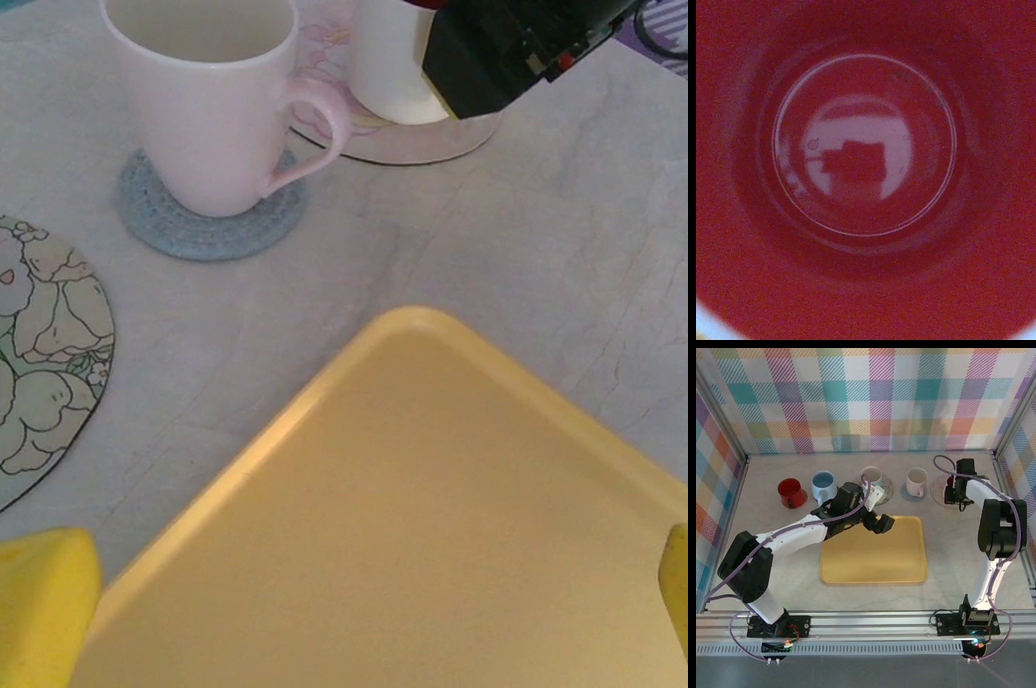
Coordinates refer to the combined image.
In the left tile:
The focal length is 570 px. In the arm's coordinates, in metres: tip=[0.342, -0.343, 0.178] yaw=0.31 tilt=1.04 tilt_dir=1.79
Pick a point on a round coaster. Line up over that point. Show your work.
Round coaster: pixel (413, 141)
Going straight down, the gripper lands at: (317, 645)
Gap right in the picture ≈ 0.048 m
Gap up in the picture ≈ 0.297 m
Picture right, in the arm's axes = (cos(yaw), sin(yaw)) = (cos(0.31), sin(0.31)) = (0.952, 0.305)
Picture up, in the arm's axes = (-sin(yaw), cos(yaw)) = (-0.305, 0.952)
Move = gap right · picture right + gap up · picture up = 0.048 · (0.952, 0.305) + 0.297 · (-0.305, 0.952) = (-0.045, 0.297) m
Goal = tip + move = (0.342, -0.343) + (-0.045, 0.297) = (0.297, -0.046) m
Distance to move = √((-0.045)² + 0.297²) = 0.300 m
Lined up before the move (within 0.02 m)? 0.300 ≥ 0.02, so no
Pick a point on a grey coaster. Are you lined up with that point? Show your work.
Grey coaster: pixel (213, 221)
Going straight down, the gripper lands at: (317, 645)
Gap right in the picture ≈ -0.069 m
Gap up in the picture ≈ 0.206 m
Picture right, in the arm's axes = (cos(yaw), sin(yaw)) = (cos(0.31), sin(0.31)) = (0.952, 0.305)
Picture up, in the arm's axes = (-sin(yaw), cos(yaw)) = (-0.305, 0.952)
Move = gap right · picture right + gap up · picture up = -0.069 · (0.952, 0.305) + 0.206 · (-0.305, 0.952) = (-0.129, 0.175) m
Goal = tip + move = (0.342, -0.343) + (-0.129, 0.175) = (0.213, -0.168) m
Distance to move = √((-0.129)² + 0.175²) = 0.217 m
Lined up (within 0.02 m)? 0.217 ≥ 0.02, so no
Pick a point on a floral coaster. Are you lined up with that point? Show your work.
Floral coaster: pixel (25, 359)
Going straight down, the gripper lands at: (317, 645)
Gap right in the picture ≈ -0.142 m
Gap up in the picture ≈ 0.115 m
Picture right, in the arm's axes = (cos(yaw), sin(yaw)) = (cos(0.31), sin(0.31)) = (0.952, 0.305)
Picture up, in the arm's axes = (-sin(yaw), cos(yaw)) = (-0.305, 0.952)
Move = gap right · picture right + gap up · picture up = -0.142 · (0.952, 0.305) + 0.115 · (-0.305, 0.952) = (-0.170, 0.066) m
Goal = tip + move = (0.342, -0.343) + (-0.170, 0.066) = (0.172, -0.277) m
Distance to move = √((-0.170)² + 0.066²) = 0.182 m
Lined up (within 0.02 m)? 0.182 ≥ 0.02, so no
